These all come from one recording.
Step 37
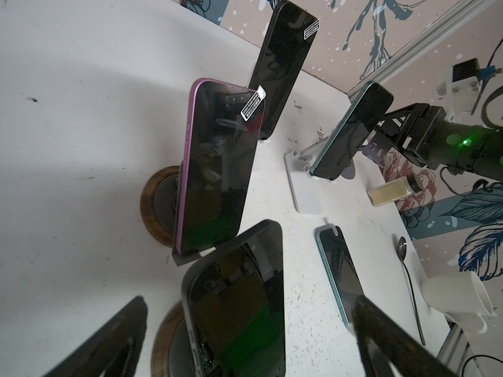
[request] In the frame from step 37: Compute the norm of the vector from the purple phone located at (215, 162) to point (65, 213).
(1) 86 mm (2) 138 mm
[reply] (2) 138 mm
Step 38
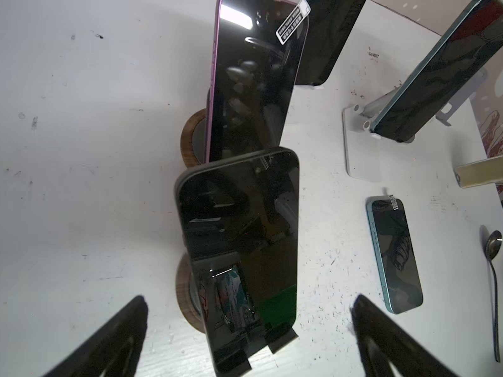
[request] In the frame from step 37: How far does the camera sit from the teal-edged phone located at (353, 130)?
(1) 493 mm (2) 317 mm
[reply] (2) 317 mm
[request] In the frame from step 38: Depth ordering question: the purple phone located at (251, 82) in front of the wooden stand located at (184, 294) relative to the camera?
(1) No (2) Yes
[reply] (2) Yes
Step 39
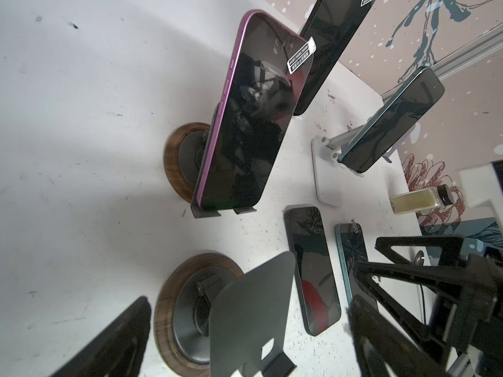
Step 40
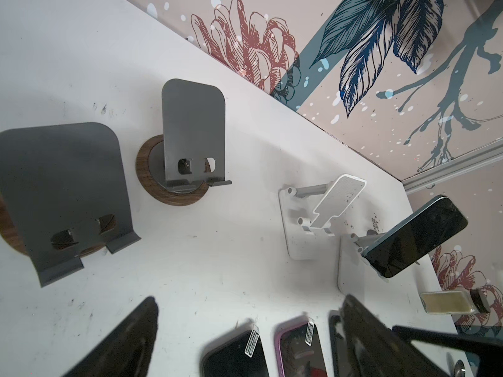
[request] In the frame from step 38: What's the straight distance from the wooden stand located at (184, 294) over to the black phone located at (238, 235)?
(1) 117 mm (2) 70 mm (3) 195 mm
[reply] (1) 117 mm
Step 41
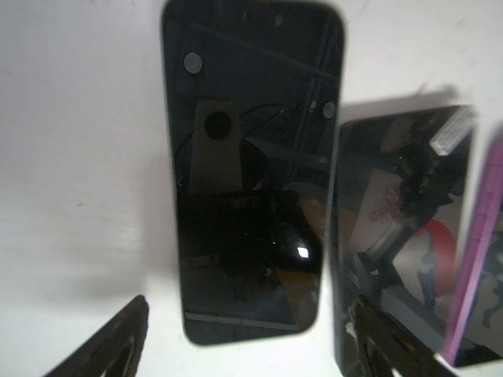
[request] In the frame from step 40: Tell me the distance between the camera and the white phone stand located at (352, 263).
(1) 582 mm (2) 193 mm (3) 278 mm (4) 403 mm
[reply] (4) 403 mm
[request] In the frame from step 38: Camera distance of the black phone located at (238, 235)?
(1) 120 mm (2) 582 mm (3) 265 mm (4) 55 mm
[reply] (1) 120 mm
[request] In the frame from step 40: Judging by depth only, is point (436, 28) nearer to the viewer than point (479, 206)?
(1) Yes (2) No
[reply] (1) Yes
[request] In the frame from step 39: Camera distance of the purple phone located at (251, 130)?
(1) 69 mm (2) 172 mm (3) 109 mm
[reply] (2) 172 mm
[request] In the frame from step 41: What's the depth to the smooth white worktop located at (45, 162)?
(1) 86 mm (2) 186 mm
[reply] (1) 86 mm
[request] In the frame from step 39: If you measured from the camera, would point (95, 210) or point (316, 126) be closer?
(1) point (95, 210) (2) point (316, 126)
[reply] (1) point (95, 210)
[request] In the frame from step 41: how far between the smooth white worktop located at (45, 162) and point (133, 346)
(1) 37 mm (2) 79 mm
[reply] (2) 79 mm
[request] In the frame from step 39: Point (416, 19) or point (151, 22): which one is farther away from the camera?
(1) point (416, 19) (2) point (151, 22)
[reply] (1) point (416, 19)
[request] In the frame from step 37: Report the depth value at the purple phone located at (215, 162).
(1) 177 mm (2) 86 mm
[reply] (1) 177 mm
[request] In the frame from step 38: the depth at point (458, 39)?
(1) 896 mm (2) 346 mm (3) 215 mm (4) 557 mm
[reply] (3) 215 mm
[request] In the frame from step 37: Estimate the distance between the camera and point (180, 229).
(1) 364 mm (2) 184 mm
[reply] (2) 184 mm
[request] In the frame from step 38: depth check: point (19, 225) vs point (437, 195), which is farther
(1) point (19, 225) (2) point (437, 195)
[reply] (2) point (437, 195)
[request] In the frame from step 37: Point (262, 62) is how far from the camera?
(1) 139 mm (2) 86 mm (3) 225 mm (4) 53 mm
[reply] (3) 225 mm
